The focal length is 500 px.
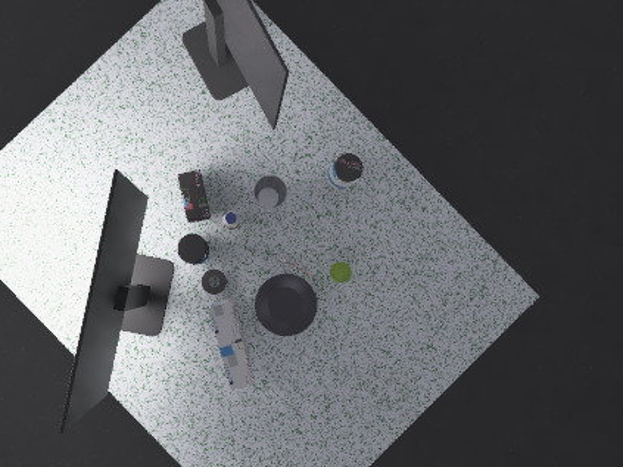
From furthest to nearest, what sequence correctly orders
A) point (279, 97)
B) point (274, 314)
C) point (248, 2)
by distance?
1. point (274, 314)
2. point (279, 97)
3. point (248, 2)

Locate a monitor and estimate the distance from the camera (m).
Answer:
(226,22), 1.188 m

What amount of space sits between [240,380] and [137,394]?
427 millimetres

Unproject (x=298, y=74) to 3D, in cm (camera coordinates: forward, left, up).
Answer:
(146.0, 4.1, 45.3)

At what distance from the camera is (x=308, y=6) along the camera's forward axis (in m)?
2.306

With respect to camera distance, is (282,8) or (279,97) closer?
(279,97)

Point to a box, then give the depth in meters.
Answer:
[193, 196], 1.311 meters

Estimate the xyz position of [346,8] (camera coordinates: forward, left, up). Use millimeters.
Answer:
(2331, -151, 1003)

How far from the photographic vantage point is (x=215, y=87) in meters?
1.412

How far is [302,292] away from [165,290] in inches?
15.12

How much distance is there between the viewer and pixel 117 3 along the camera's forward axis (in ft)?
7.165

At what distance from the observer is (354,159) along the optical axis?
1346 mm

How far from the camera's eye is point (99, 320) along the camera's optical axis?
3.171 ft

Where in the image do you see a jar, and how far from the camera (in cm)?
(193, 249), 127.2 cm

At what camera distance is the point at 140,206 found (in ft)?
3.781

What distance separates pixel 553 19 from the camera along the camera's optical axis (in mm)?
2462

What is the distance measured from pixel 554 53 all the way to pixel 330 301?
69.50 inches

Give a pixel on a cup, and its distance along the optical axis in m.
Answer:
(270,192), 1.413 m

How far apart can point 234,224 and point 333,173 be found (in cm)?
29.7

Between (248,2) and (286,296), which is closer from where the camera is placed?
(248,2)

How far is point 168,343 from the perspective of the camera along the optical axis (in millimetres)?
1335
